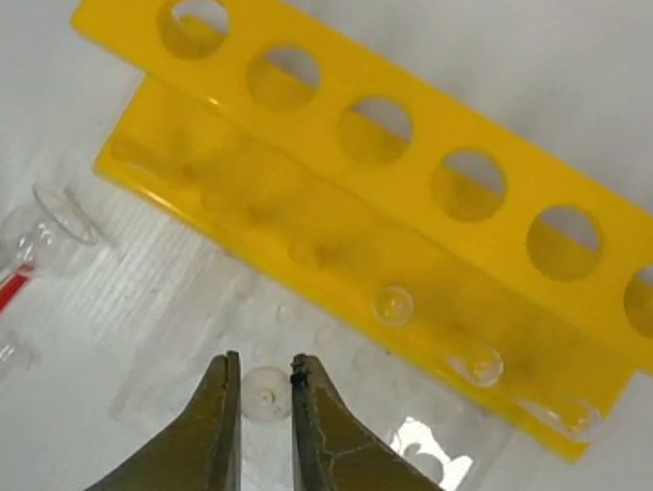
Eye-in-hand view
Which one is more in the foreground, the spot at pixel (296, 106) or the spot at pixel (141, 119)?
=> the spot at pixel (296, 106)
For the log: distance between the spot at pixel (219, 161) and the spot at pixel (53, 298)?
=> approx. 3.7 inches
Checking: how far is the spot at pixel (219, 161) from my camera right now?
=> approx. 11.4 inches
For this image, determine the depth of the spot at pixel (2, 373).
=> approx. 11.8 inches
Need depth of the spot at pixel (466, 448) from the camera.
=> approx. 11.5 inches
